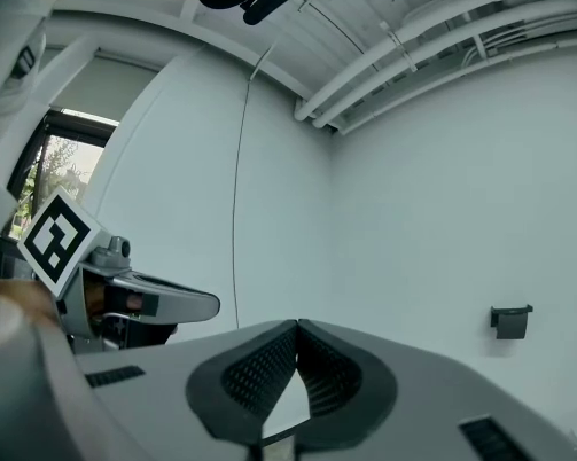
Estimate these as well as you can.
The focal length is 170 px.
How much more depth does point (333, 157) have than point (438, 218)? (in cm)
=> 86.7 cm
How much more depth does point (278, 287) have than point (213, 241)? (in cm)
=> 16.5 cm
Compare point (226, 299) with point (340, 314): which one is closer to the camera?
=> Point (226, 299)
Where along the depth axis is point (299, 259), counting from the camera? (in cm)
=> 117.9 cm
